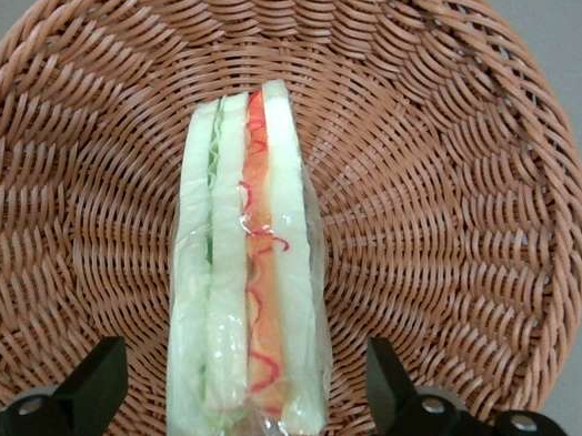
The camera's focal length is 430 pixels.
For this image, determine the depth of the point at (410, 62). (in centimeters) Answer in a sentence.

It's 20.1 centimetres away.

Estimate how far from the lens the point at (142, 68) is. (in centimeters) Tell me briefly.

21.4 centimetres, roughly.

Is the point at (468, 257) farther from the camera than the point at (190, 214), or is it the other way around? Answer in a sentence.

It would be the point at (468, 257).

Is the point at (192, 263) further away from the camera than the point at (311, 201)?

no

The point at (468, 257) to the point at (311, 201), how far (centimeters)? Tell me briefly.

10.7 centimetres or so.

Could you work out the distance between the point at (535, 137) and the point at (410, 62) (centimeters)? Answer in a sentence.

It's about 6.4 centimetres.

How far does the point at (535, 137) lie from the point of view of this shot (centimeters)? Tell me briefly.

Depth: 17.6 centimetres.

